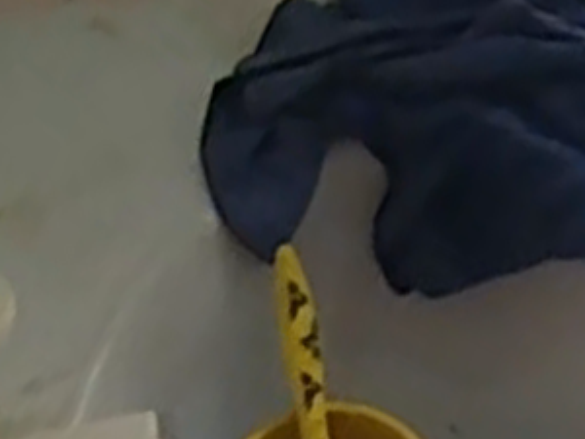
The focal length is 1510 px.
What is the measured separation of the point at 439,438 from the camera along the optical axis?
2.248ft

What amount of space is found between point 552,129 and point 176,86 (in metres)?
0.175

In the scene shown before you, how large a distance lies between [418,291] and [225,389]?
0.316 feet

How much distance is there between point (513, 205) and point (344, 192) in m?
0.074

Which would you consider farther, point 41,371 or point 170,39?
point 170,39

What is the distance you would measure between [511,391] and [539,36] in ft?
0.523

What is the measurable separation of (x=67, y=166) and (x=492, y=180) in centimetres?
18.0

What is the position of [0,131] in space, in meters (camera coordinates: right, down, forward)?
(-0.125, -0.038, 0.667)

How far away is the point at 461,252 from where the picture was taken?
25.66 inches

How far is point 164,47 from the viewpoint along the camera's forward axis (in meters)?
0.688

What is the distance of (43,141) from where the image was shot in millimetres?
656

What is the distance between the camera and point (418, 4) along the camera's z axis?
2.092 feet

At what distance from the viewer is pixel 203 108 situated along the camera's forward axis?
0.674 m

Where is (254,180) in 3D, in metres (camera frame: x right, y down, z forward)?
(-0.016, -0.016, 0.640)

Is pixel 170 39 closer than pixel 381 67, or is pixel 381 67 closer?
pixel 381 67

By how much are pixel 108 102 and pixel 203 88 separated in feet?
0.138

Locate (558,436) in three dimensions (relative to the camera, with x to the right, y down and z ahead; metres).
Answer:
(0.116, 0.095, 0.651)

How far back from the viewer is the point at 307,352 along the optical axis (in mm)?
604

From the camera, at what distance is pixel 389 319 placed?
680 millimetres

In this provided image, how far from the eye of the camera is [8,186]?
0.651 metres
